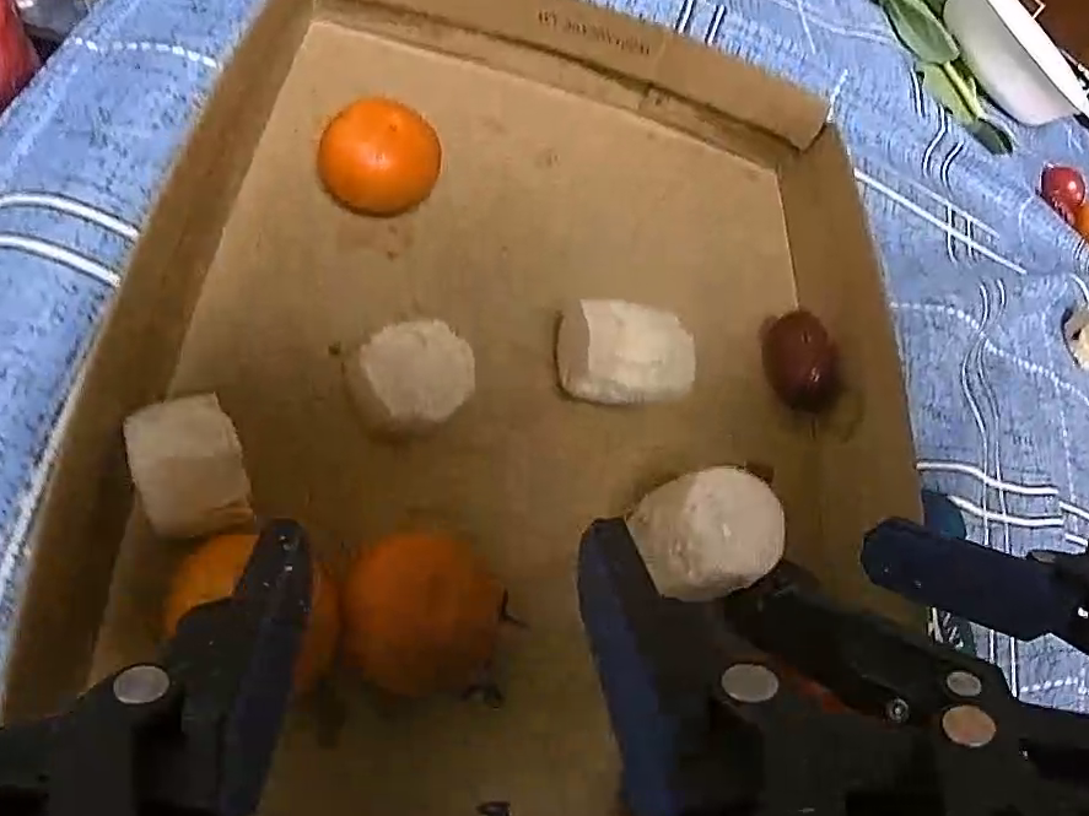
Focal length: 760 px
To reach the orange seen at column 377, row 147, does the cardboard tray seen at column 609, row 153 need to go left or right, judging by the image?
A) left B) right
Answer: A
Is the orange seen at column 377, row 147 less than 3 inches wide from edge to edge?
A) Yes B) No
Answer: A
